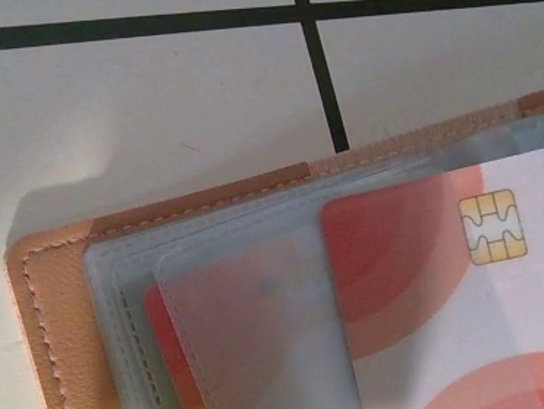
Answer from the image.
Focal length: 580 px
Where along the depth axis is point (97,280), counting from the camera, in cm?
9.7 centimetres.
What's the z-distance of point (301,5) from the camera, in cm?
13.0 centimetres.
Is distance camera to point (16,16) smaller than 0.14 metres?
Yes.
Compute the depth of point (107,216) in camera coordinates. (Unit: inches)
4.0 inches.
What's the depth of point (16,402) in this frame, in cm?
9.0 centimetres.
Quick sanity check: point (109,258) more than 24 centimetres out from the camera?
No.
